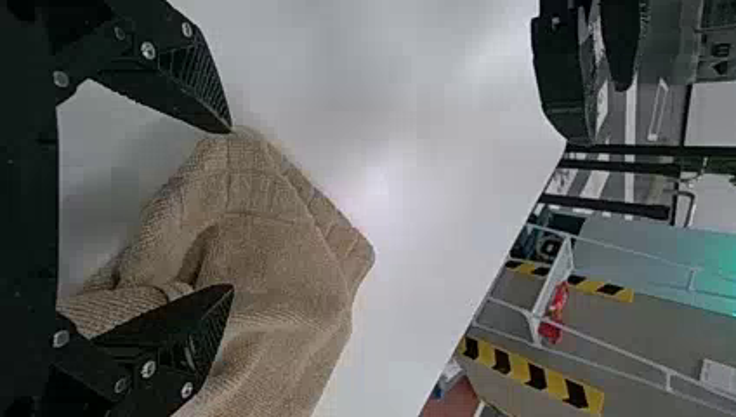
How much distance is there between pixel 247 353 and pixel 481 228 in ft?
1.269

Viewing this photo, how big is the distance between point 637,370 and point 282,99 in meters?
2.120

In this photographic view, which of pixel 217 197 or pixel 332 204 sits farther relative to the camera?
pixel 332 204

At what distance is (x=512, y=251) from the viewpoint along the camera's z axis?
8.418 feet

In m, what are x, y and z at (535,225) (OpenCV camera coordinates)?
(1.142, 0.127, 2.652)

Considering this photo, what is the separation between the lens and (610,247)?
7.504 feet

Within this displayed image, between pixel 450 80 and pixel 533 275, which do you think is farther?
pixel 533 275

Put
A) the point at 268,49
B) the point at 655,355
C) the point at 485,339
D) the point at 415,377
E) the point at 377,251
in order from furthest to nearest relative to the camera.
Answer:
the point at 485,339 → the point at 655,355 → the point at 415,377 → the point at 377,251 → the point at 268,49

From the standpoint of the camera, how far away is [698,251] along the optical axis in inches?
84.73

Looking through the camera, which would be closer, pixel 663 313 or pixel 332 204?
pixel 332 204

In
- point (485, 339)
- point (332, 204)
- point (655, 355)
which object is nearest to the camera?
point (332, 204)

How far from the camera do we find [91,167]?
0.675 feet

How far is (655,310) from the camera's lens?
1.924 metres

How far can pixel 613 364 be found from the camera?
70.60 inches

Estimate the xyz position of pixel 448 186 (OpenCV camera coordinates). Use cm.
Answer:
(9.4, -2.5, 47.4)

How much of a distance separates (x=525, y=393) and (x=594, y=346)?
1.617 ft

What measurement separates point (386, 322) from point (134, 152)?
299 millimetres

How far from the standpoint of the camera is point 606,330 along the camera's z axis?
6.394ft

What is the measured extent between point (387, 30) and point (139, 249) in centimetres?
28.5

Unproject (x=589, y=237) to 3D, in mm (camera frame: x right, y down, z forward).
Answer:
(1421, 199, 2469)

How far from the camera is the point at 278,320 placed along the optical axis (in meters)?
0.265

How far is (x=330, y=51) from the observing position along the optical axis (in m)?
0.318

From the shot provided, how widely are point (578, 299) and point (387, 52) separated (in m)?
2.213
